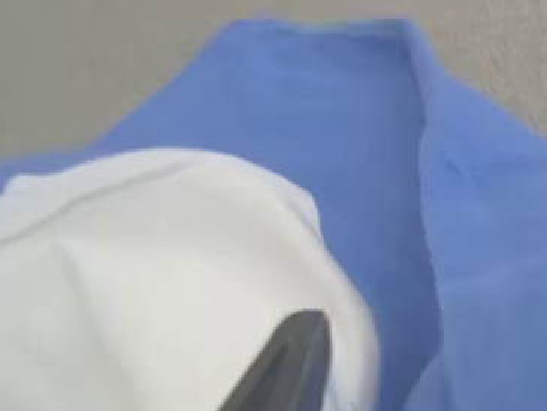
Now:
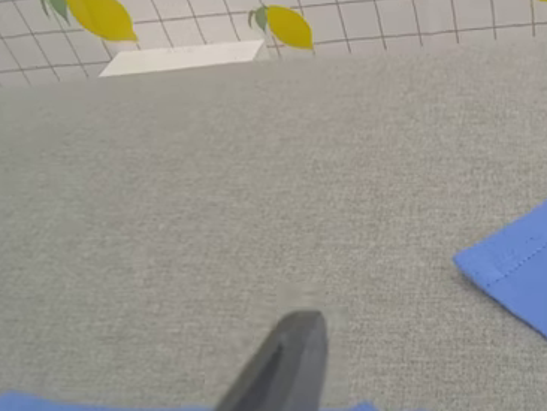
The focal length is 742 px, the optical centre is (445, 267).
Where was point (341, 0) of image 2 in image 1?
out of view
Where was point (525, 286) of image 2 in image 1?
hidden
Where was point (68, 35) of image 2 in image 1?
out of view
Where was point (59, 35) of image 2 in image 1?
out of view
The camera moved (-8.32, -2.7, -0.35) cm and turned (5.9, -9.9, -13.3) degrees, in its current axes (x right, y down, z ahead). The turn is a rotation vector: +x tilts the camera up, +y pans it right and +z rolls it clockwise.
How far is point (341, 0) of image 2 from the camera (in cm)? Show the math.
Same point in image 1: out of view, so can't triangulate
Estimated depth: about 92.9 cm
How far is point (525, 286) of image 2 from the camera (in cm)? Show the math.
Same point in image 1: hidden, so can't triangulate
Estimated depth: about 27.1 cm
